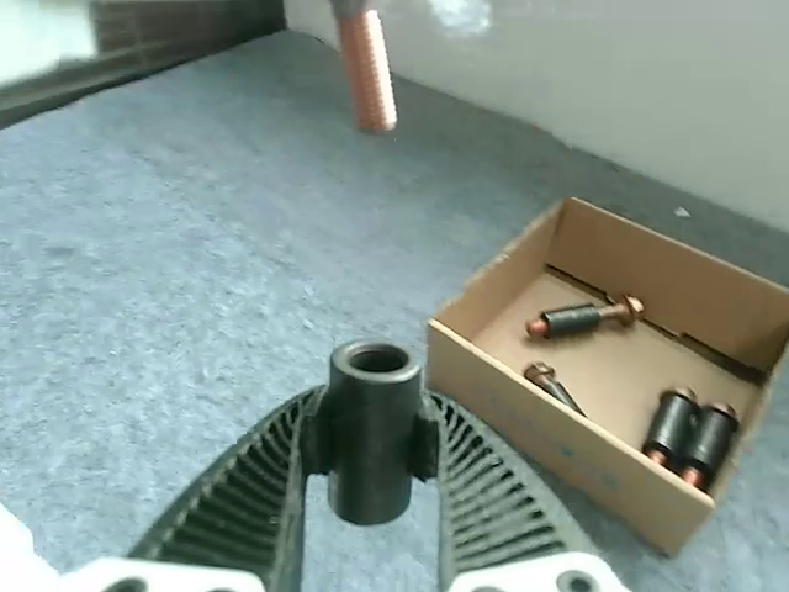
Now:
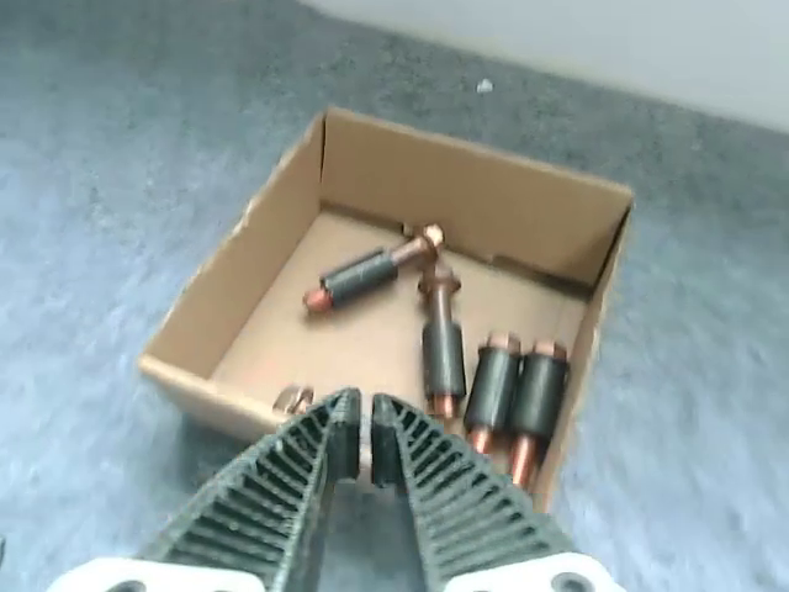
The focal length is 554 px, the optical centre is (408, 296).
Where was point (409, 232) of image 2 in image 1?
[611, 300]
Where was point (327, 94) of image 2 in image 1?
[559, 195]
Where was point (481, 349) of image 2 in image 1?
[663, 394]
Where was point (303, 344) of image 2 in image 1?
[521, 355]
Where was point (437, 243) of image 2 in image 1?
[638, 310]
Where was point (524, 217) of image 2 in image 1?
[714, 304]
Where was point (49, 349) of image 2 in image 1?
[349, 315]
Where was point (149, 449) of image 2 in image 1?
hidden
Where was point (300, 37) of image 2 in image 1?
[543, 154]
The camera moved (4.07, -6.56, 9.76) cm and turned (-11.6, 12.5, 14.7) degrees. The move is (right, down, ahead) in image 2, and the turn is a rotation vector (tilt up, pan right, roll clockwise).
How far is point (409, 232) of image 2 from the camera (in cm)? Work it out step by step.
In image 1: (611, 300)
Lens distortion: small
With the camera's turn undone = (611, 300) rotated by (11.6, -12.5, -14.7) degrees = (467, 154)
Parallax in y = 154 - 232 = -78 px
Pixels from centre = 154 - 296 = -142 px
Depth = (focal length * move down - pixels from centre * move ahead) / parallax = (554 * (-6.56) - (-142) * 9.76) / (-78) = (-3634.24 - (-1385.92)) / (-78) = -2248.32 / (-78) = 28.8 cm
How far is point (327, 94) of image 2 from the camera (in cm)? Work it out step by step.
In image 1: (559, 195)
Lens distortion: small
With the camera's turn undone = (559, 195) rotated by (11.6, -12.5, -14.7) degrees = (395, 57)
Parallax in x = 395 - 327 = 68 px
Pixels from centre = 395 - 408 = -13 px
Depth = (focal length * move right - pixels from centre * move ahead) / parallax = (554 * 4.07 - (-13) * 9.76) / 68 = (2254.78 - (-126.88)) / 68 = 2381.66 / 68 = 35.0 cm
